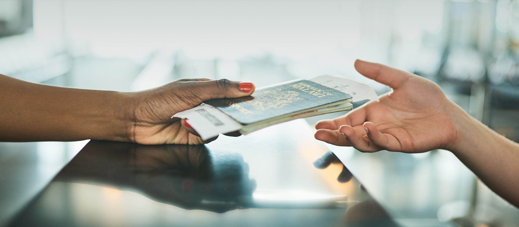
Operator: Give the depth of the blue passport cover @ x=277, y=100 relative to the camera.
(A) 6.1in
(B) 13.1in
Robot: (B) 13.1in
